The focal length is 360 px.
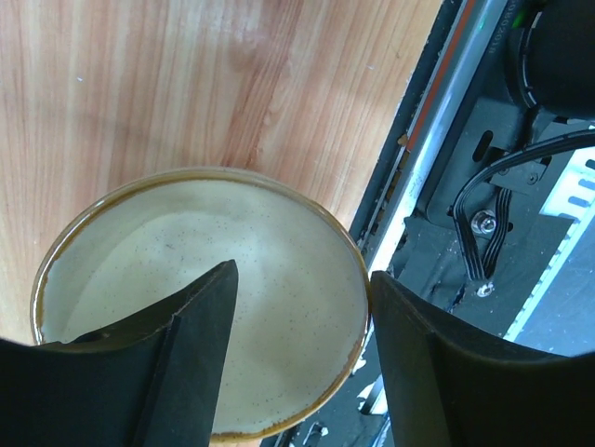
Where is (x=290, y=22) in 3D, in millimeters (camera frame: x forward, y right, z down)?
(147, -5, -83)

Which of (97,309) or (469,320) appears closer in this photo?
(97,309)

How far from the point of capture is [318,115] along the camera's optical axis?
0.539 ft

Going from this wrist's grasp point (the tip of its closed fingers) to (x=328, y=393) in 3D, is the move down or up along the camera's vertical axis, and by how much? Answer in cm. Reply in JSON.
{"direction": "down", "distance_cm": 4.9}

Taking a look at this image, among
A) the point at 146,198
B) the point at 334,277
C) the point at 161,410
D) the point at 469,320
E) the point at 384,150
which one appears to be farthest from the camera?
the point at 469,320

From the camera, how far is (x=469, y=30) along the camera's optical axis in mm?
166

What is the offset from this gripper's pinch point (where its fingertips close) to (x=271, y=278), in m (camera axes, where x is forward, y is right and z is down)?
(0.005, -0.013, 0.004)

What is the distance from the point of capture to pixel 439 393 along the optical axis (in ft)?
0.23

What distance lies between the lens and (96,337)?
0.07 m

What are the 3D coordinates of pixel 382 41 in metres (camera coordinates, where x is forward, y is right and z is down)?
(0.156, 0.034, -0.080)

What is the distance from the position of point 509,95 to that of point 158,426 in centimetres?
19.1

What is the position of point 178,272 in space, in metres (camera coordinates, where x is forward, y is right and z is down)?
(0.141, -0.048, 0.018)

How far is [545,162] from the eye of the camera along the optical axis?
0.19 metres

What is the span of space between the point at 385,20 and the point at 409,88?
0.121 feet

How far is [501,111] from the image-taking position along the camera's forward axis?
0.17 m

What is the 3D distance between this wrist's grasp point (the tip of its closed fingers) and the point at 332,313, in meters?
0.02

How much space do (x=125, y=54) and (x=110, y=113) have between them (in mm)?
24

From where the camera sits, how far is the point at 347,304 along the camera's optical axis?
0.14 meters

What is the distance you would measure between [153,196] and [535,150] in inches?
6.06

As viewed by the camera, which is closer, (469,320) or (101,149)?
(101,149)

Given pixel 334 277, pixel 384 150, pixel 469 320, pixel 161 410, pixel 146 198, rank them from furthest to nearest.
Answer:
pixel 469 320, pixel 384 150, pixel 334 277, pixel 146 198, pixel 161 410

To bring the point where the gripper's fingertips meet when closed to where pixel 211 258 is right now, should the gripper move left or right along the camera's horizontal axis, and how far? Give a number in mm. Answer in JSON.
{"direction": "left", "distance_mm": 35}

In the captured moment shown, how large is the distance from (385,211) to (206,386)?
0.13 m

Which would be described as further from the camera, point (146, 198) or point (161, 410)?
point (146, 198)

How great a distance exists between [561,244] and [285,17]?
20.8cm

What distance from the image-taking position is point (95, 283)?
0.394 feet

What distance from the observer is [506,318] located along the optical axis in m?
0.24
